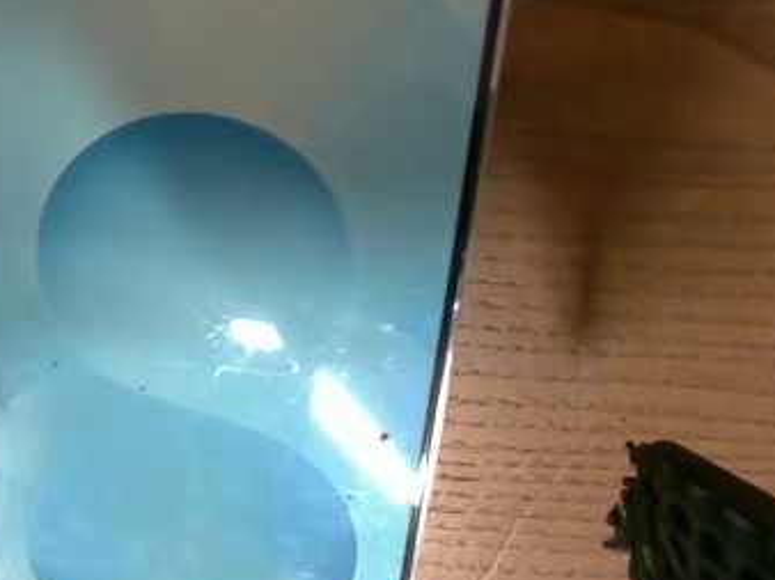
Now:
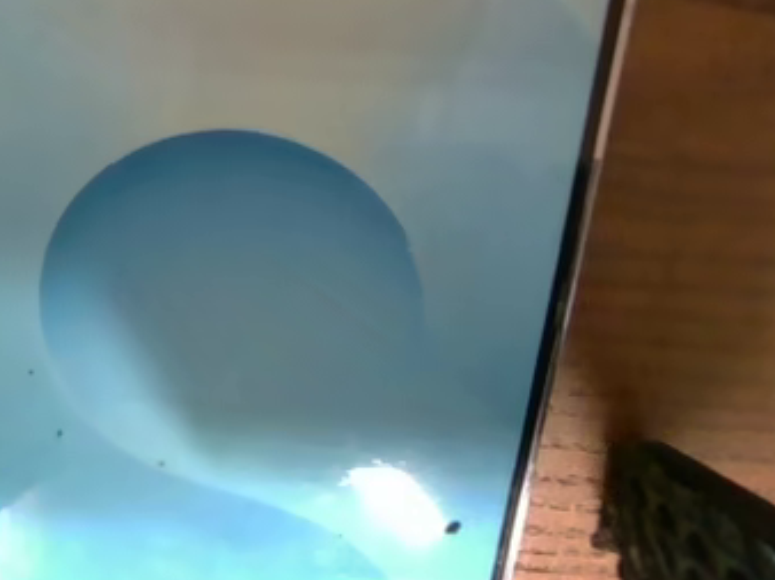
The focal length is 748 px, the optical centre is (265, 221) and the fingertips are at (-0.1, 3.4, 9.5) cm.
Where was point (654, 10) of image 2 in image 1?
[534, 11]
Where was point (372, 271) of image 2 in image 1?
[309, 227]
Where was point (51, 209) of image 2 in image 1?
[49, 180]
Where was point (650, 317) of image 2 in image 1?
[545, 263]
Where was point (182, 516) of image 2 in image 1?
[157, 433]
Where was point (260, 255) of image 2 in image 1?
[217, 215]
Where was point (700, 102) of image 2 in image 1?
[575, 85]
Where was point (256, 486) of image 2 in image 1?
[219, 406]
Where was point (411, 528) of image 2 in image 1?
[350, 438]
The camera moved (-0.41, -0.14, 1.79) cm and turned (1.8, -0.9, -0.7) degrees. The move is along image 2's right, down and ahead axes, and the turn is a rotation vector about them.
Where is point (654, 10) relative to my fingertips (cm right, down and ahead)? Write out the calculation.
In image 1: (534, 11)
Lens distortion: small
With the camera's turn undone = (534, 11) rotated by (-1.8, 0.9, 0.7) degrees = (547, 38)
Shift in x = 547 − 654 = -107 px
Pixels from centre = 547 − 265 = 282 px
Depth = (focal length × move right − pixels from centre × move ahead) ÷ shift = (748 × (-0.41) − 282 × 1.79) ÷ (-107) = (-306.68 − 504.78) ÷ (-107) = -811.46 ÷ (-107) = 7.6 cm
Right of the camera = (x − centre x) × depth ÷ focal length = (654 − 265) × 7.6 ÷ 748 = 4.0 cm
Down from the camera = (y − centre y) × depth ÷ focal length = (10 − 221) × 7.6 ÷ 748 = -2.1 cm
From the fingertips = (right, down, depth) − fingertips = (4.0, -2.1, 7.6) − (-0.1, 3.4, 9.5) = (4.1, -5.5, -1.9) cm
Between the fingers? no
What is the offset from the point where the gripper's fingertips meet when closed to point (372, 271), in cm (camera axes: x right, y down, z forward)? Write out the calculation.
In image 1: (309, 227)
Lens distortion: small
With the camera's turn undone = (309, 227) rotated by (-1.8, 0.9, 0.7) degrees = (321, 251)
Shift in x = 321 − 372 = -51 px
Pixels from centre = 321 − 265 = 56 px
Depth = (focal length × move right − pixels from centre × move ahead) ÷ shift = (748 × (-0.41) − 56 × 1.79) ÷ (-51) = (-306.68 − 100.24) ÷ (-51) = -406.92 ÷ (-51) = 8.0 cm
Right of the camera = (x − centre x) × depth ÷ focal length = (372 − 265) × 8.0 ÷ 748 = 1.1 cm
Down from the camera = (y − centre y) × depth ÷ focal length = (271 − 221) × 8.0 ÷ 748 = 0.5 cm
From the fingertips = (right, down, depth) − fingertips = (1.1, 0.5, 8.0) − (-0.1, 3.4, 9.5) = (1.2, -2.9, -1.5) cm
Between the fingers? no
